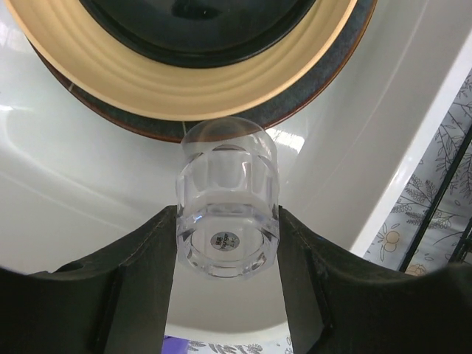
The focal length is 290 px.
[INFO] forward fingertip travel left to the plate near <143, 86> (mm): 67
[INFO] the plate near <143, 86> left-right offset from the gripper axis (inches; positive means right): -2.0
